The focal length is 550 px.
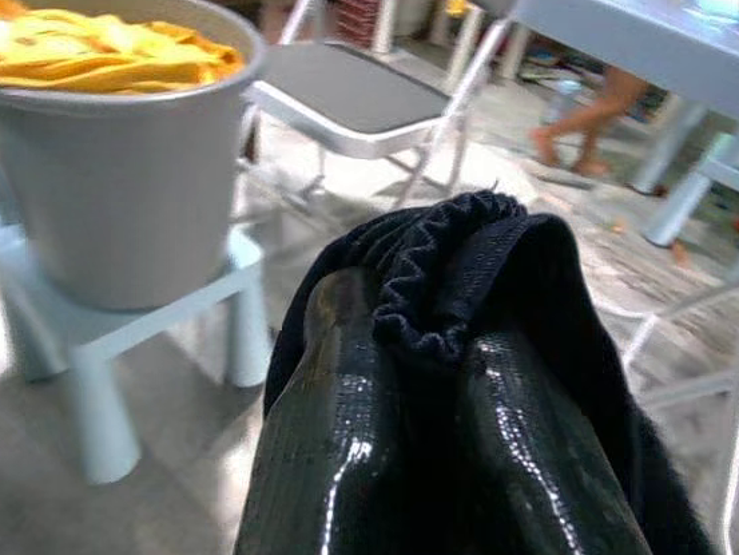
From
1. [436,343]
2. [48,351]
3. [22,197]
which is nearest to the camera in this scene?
[436,343]

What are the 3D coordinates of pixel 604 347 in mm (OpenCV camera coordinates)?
(34, 10, 78)

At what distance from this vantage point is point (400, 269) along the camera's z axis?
0.07 m

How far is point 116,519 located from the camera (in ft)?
2.66

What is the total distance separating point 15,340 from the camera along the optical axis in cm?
85.4

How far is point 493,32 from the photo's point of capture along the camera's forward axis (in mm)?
873

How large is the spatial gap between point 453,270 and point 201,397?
950 millimetres

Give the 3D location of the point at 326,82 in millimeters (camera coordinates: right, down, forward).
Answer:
(-79, -355, 974)

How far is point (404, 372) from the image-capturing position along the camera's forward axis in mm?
65

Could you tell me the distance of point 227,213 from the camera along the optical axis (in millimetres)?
643

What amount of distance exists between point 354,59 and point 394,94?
170 mm

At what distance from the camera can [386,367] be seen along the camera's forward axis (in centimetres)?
6.3

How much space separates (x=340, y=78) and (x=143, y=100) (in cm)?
61.9

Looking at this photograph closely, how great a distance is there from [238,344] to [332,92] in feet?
1.52

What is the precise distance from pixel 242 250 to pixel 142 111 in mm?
355

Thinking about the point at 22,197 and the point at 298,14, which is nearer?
the point at 22,197

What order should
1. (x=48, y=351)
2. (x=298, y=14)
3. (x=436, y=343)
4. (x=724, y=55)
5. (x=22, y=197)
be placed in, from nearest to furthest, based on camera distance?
(x=436, y=343) < (x=724, y=55) < (x=22, y=197) < (x=48, y=351) < (x=298, y=14)

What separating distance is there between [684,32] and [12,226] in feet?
2.70

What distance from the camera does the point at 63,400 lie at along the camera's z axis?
90.1cm

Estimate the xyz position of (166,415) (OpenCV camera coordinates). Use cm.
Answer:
(-34.3, 23.1, 91.5)

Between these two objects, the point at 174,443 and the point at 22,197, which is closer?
the point at 22,197

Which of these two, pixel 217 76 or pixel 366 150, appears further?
pixel 366 150

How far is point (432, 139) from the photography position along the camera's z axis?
0.97 metres
